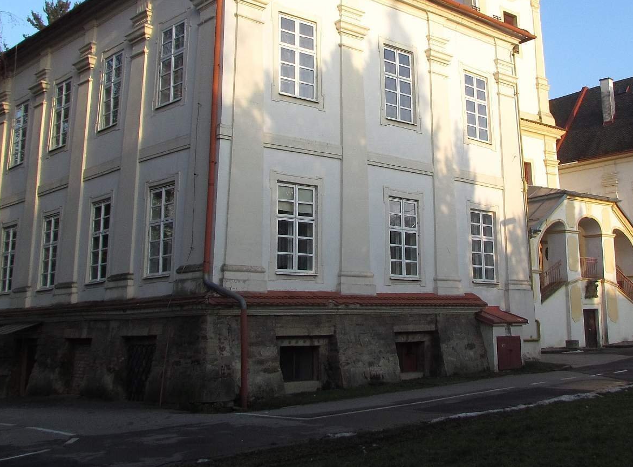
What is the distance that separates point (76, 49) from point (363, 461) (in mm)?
17808

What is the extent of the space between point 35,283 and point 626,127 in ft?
103

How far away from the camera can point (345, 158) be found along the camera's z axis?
1833cm

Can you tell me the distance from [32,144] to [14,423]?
12245mm

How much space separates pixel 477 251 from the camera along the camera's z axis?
21435 millimetres

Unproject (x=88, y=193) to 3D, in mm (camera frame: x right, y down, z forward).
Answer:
(-5950, -1095, 21021)

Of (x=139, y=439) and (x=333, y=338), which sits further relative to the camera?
(x=333, y=338)

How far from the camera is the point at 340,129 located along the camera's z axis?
18.4 m

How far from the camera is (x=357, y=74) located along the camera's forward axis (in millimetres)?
19014

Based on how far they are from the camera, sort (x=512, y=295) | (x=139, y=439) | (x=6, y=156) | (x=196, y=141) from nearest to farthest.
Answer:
(x=139, y=439) < (x=196, y=141) < (x=512, y=295) < (x=6, y=156)

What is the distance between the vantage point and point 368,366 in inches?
680

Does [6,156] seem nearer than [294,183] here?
No

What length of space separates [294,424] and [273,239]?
5.53 metres

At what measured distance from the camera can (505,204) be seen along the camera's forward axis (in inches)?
882

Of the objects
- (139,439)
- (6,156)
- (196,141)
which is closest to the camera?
(139,439)

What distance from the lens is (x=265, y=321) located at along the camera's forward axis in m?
15.9

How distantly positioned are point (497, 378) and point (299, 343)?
16.4ft

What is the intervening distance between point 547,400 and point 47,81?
59.1 feet

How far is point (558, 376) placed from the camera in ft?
57.7

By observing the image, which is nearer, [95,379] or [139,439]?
[139,439]

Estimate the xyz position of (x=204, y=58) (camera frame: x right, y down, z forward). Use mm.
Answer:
(-2416, -3805, 16942)

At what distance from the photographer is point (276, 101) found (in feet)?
57.0

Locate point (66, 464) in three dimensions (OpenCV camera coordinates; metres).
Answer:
(-2.92, 2.69, 9.70)
